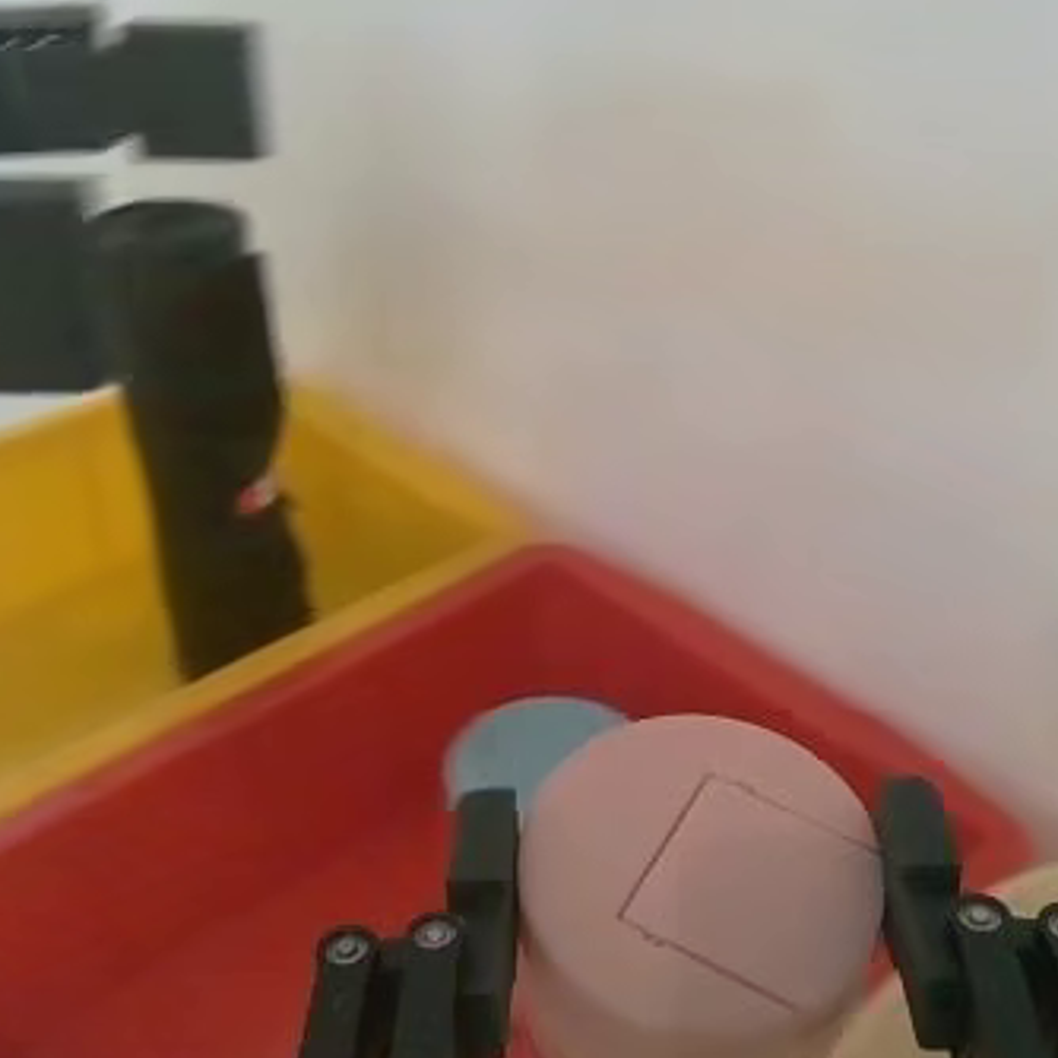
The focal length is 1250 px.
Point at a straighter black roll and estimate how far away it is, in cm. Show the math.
Location: (178, 274)
Edge pixels: (139, 445), (279, 419)
Size in the image = √((279 − 139)² + (445 − 419)²) = 142 px
Real size ≈ 3.7 cm
Distance = focal length × real size / size in the image = 1250 × 3.7 / 142 = 32.6 cm
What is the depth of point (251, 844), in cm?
32.7
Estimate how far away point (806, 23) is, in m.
0.252
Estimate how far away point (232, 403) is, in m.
0.334
